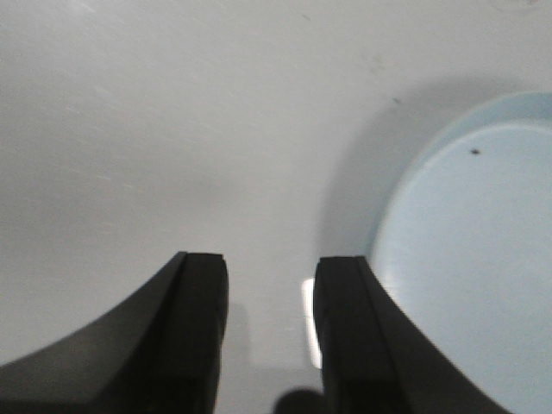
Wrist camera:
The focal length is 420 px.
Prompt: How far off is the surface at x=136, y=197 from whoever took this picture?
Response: 6.6 in

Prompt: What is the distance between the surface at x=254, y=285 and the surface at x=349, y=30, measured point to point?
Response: 4.7 in

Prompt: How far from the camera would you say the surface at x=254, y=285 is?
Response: 7.2 in

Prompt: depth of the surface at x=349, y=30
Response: 7.4 in

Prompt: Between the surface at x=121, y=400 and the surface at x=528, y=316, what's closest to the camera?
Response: the surface at x=121, y=400

